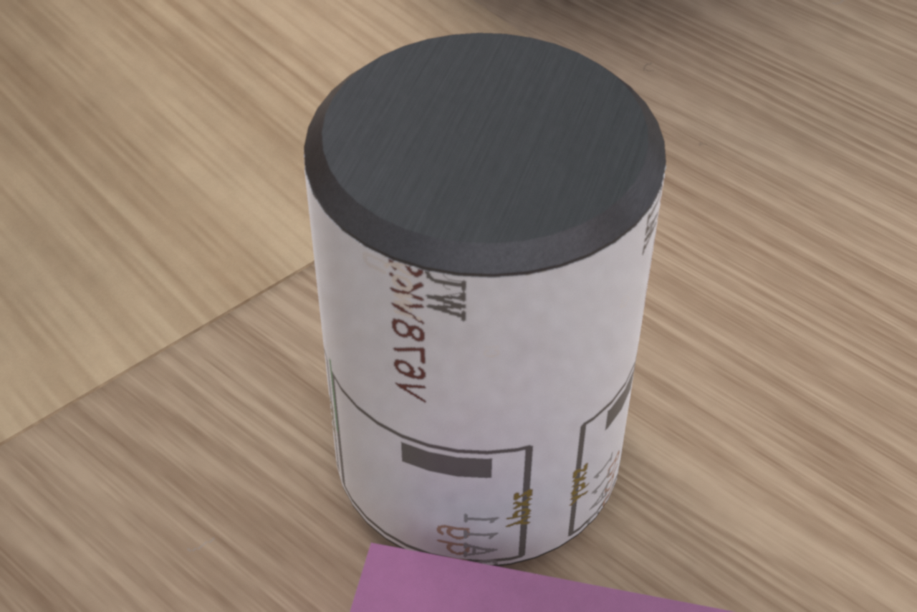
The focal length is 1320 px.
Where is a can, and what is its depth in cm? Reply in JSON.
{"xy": [481, 287], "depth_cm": 24.8}
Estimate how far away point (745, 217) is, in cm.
41.0
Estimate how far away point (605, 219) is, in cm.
25.1
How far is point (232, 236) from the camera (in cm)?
40.2
